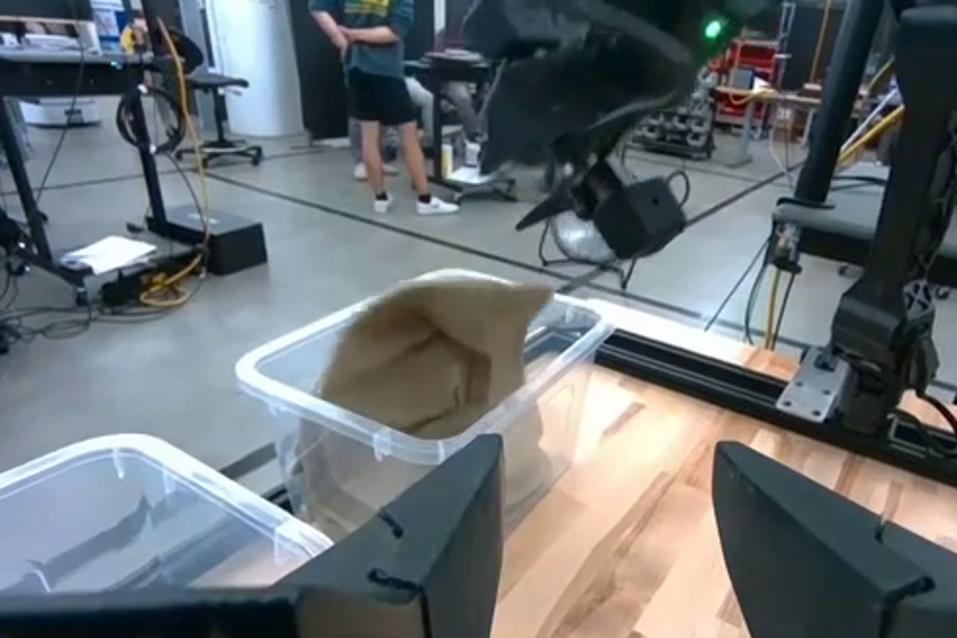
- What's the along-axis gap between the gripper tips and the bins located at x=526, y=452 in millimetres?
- 339mm
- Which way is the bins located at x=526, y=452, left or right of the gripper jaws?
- Left
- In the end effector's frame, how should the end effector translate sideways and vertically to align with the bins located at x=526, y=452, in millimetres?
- Left by 38mm / down by 182mm
